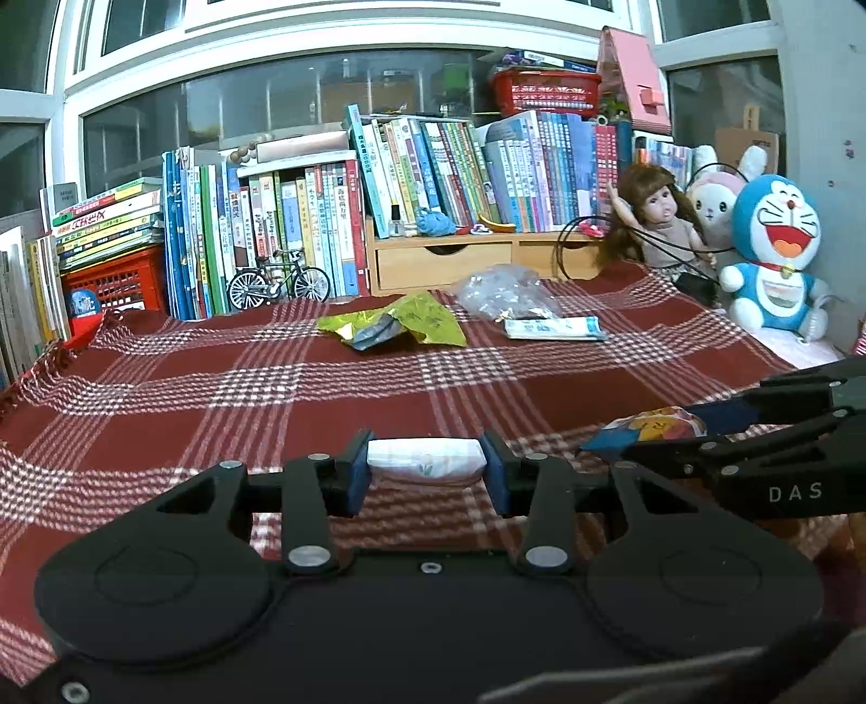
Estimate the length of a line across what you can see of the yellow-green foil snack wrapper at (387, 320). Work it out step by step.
True span ≈ 16.4 cm
Endpoints: (317, 323), (455, 318)
Span in the image = √((455 − 317)² + (323 − 318)²) = 138 px
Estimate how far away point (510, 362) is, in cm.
40.2
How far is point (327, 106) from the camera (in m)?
0.80
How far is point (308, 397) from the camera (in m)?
0.35
